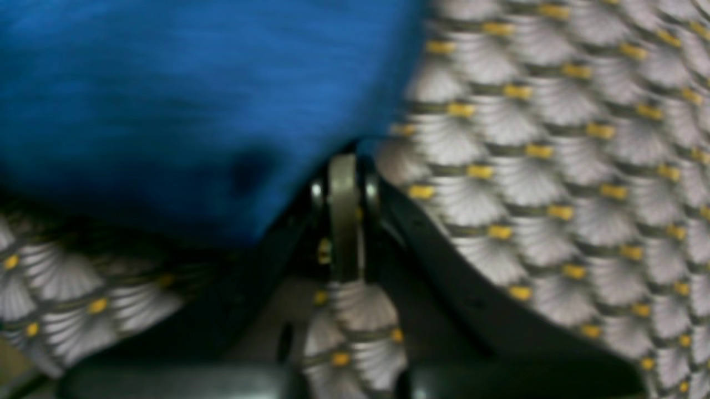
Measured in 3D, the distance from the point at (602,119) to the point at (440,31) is 8.1 centimeters.
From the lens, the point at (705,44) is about 13.4 centimeters away.
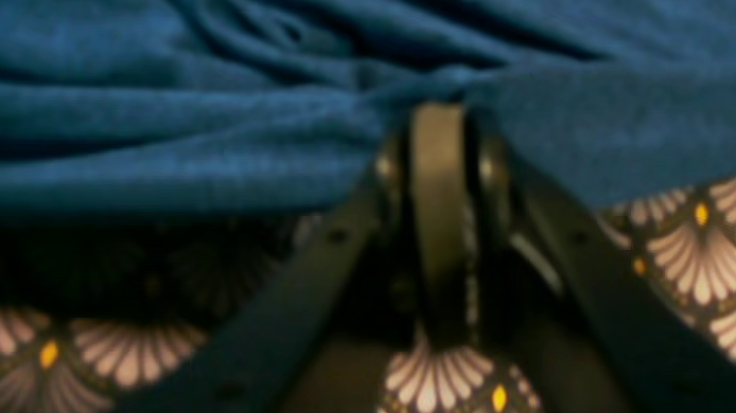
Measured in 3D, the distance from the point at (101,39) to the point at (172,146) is 3.8 centimeters.
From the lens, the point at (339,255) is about 8.3 centimeters away.
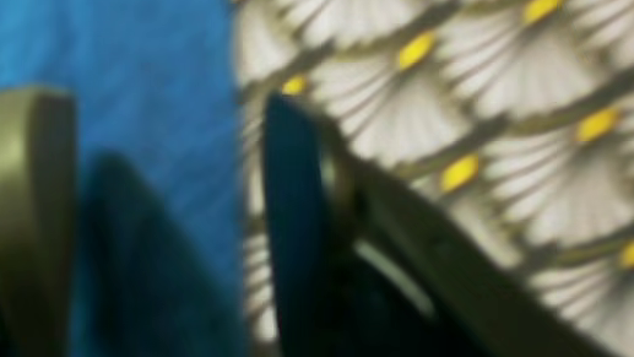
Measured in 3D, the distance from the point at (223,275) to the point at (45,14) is 6.6 centimeters.
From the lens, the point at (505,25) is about 15.3 centimeters away.
